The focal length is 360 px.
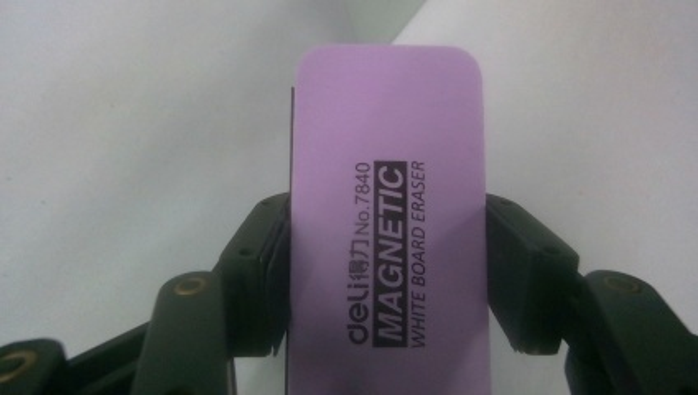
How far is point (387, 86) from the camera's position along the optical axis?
0.083 metres

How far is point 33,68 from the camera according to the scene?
0.148 m

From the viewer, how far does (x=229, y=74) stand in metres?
0.151

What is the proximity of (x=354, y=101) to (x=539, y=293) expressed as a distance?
0.056m

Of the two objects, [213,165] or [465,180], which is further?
[213,165]

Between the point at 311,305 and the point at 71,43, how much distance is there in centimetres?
16.0

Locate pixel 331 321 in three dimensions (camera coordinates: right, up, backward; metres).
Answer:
(-0.004, -0.027, -0.077)

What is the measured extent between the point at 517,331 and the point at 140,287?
12.6 centimetres

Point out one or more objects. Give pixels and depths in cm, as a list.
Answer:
- eraser [387,231]: 8.0 cm

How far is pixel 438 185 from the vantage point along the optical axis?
81 millimetres

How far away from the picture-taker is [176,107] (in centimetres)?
14.7

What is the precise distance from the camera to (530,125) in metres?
0.154

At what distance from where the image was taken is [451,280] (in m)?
0.079

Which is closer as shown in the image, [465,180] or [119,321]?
[465,180]

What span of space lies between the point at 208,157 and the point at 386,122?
89 mm

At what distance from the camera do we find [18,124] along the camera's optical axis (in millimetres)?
143

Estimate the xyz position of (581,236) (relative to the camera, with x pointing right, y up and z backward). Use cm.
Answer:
(9.5, -1.6, -14.5)

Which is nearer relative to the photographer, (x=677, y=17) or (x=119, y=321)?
(x=119, y=321)
